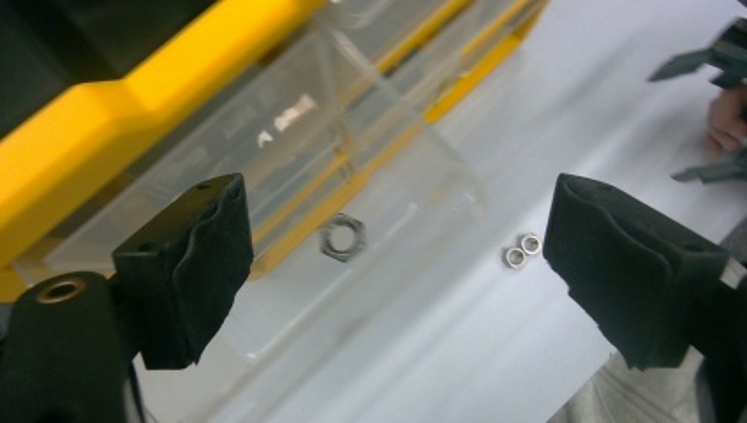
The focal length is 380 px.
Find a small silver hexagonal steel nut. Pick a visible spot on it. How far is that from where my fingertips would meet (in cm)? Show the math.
Where the fingertips would meet: at (408, 233), depth: about 11.2 cm
Small silver hexagonal steel nut: at (340, 221), depth: about 40.1 cm
Ahead = object depth - fingertip depth = 40.1 - 11.2 = 28.9 cm
Right of the fingertips: about -4.3 cm
Down from the fingertips: about 0.4 cm
Straight-line distance = sqrt(ahead^2 + right^2 + down^2) = sqrt(28.9^2 + (-4.3)^2 + 0.4^2) = 29.2 cm
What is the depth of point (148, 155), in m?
0.120
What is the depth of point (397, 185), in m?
0.412
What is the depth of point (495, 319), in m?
0.390
